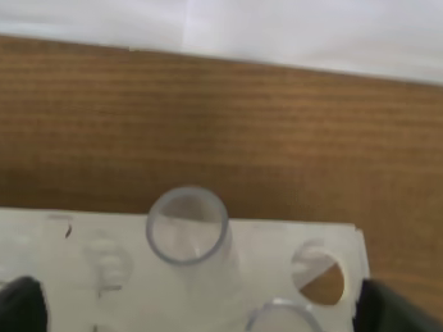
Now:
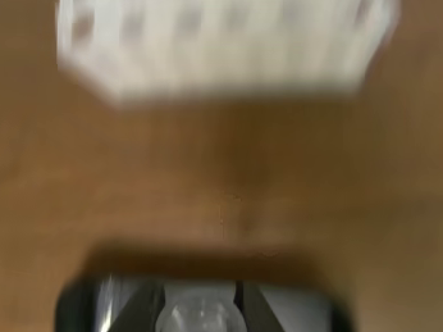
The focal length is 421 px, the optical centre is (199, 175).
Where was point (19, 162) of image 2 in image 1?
out of view
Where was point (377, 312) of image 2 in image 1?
out of view
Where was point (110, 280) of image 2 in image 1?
out of view
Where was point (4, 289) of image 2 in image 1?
out of view
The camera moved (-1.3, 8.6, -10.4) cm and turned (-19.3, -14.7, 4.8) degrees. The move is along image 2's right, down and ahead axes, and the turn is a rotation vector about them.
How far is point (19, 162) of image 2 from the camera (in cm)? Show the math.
In image 1: out of view, so can't triangulate
Depth ~ 33.5 cm
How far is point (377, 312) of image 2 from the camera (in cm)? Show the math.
In image 1: out of view, so can't triangulate
Depth ~ 27.3 cm
